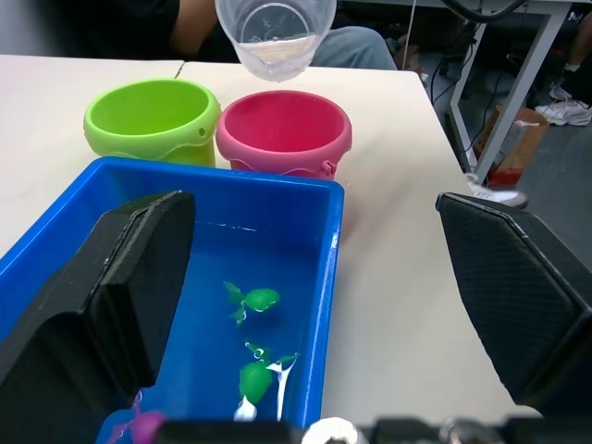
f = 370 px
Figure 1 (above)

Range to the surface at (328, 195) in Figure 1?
274 mm.

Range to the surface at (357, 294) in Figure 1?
287 mm.

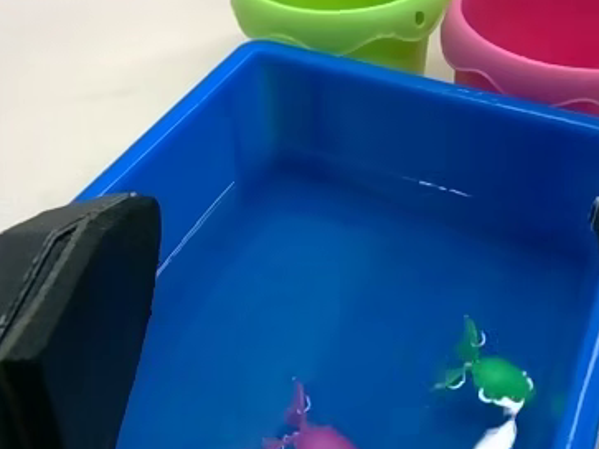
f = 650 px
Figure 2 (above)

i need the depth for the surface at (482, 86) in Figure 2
311 mm.

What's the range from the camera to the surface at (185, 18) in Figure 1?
856 mm.

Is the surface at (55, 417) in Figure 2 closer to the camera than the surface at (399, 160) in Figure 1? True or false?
True.

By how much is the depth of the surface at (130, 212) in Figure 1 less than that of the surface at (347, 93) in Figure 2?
242 mm.

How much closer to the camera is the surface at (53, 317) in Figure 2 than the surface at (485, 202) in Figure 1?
23 mm.

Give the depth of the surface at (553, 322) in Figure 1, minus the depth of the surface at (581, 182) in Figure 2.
-217 mm.

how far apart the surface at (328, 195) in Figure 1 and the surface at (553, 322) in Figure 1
217 mm.

